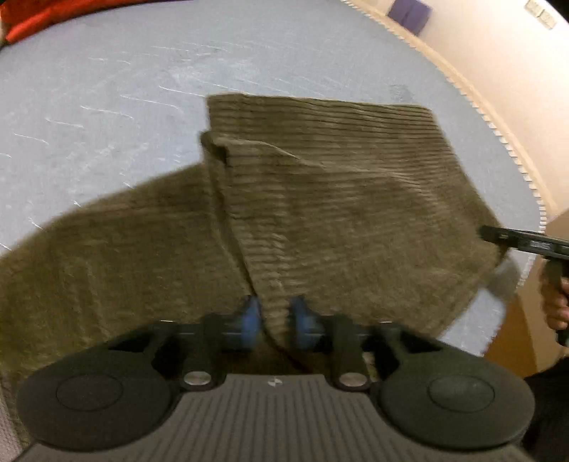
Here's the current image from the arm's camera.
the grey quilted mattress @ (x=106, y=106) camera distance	243 mm
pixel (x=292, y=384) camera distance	62 mm
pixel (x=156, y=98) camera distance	267 mm
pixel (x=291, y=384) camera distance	62 mm
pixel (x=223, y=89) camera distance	304 mm
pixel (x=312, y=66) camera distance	403 mm
